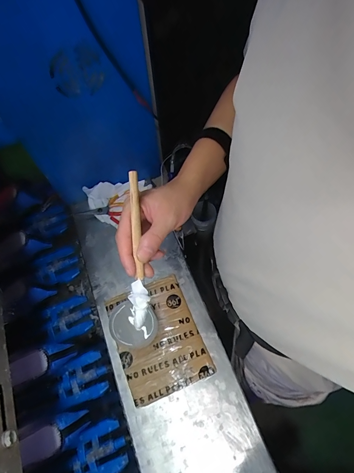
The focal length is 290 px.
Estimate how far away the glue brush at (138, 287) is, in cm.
34.1
